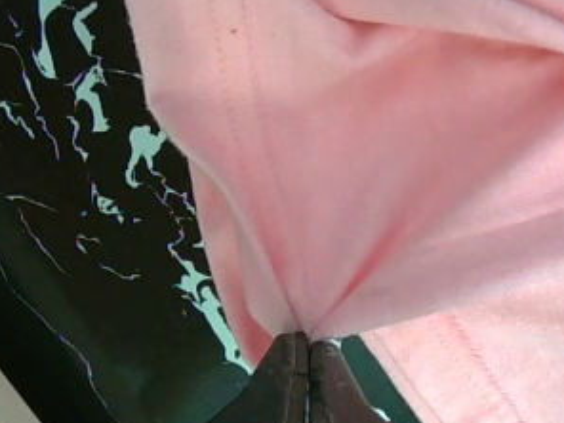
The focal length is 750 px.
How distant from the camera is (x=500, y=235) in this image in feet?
0.574

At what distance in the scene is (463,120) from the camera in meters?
0.172

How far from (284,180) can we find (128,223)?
6.7 cm

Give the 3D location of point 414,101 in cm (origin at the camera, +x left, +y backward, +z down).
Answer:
(-3.1, -17.4, -2.5)

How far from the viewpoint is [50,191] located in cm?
23.0

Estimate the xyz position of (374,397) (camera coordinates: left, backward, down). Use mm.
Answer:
(-29, -229, 58)

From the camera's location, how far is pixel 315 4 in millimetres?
168

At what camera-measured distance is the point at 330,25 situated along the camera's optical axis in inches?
6.64

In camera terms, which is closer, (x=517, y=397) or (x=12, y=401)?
(x=517, y=397)

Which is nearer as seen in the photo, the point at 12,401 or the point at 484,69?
the point at 484,69

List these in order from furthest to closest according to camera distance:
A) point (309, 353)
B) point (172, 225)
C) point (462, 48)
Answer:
point (172, 225) → point (462, 48) → point (309, 353)

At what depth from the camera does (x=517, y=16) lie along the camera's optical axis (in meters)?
0.158

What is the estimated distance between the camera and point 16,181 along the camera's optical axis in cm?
23.2

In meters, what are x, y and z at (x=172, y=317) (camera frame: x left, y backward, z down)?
(0.035, -0.239, 0.034)

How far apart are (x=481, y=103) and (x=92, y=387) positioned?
0.567ft

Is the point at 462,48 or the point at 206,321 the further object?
the point at 206,321

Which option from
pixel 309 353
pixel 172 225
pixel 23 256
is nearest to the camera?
pixel 309 353

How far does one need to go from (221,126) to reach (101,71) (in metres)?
0.045

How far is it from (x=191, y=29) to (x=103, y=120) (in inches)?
1.93

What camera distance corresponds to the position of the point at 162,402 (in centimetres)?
25.9

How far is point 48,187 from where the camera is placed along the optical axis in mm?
230

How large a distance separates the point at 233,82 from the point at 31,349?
0.142 metres

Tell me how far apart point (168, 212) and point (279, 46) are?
0.069 metres
